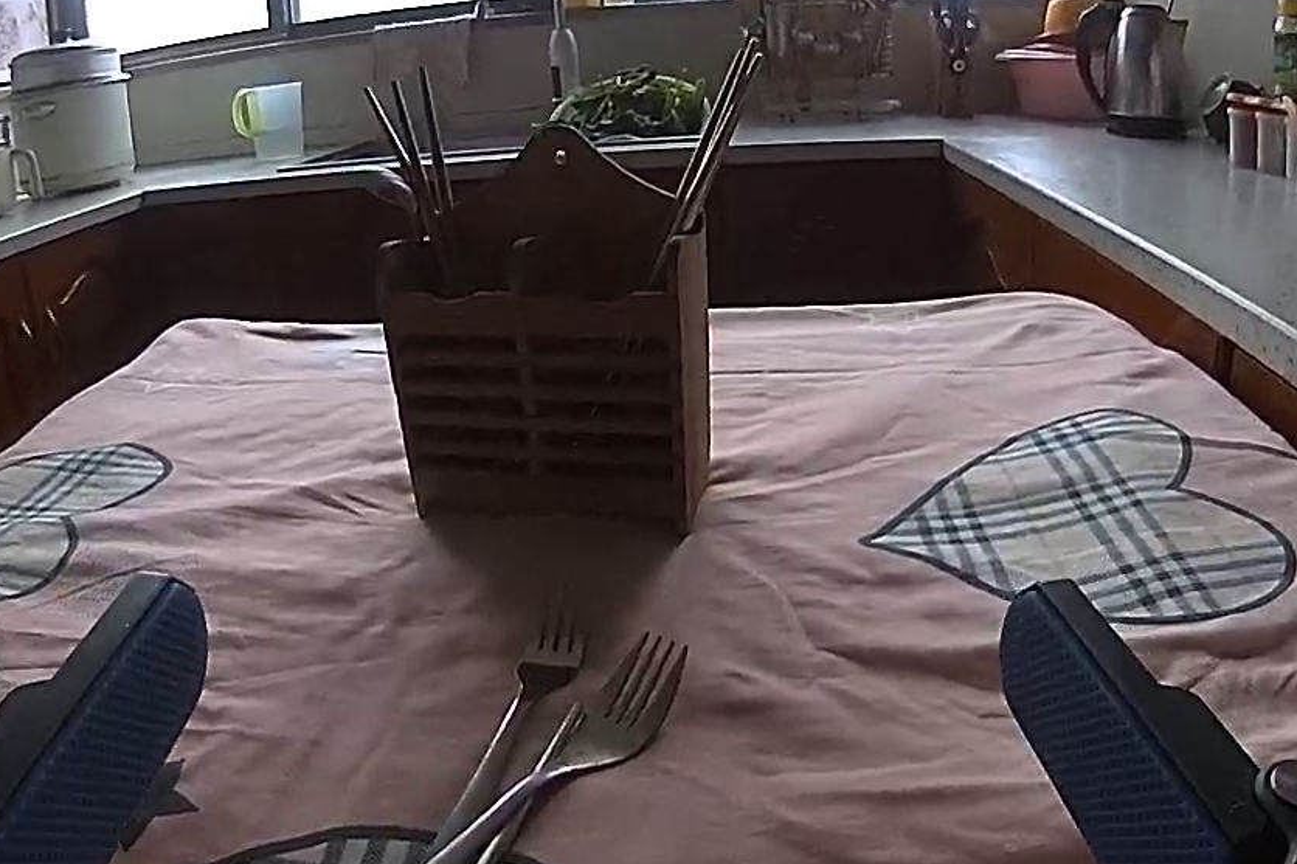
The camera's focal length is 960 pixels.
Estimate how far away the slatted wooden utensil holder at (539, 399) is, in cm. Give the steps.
Actual size ≈ 19.1 cm
Opposite edges: (545, 132), (545, 514)
Size in pixels = 514 - 132 = 382 px
Depth = focal length * actual size / size in pixels = 960 * 19.1 / 382 = 48.0 cm
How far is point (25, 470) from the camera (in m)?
0.530
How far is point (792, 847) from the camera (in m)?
0.240
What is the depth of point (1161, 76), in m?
1.360
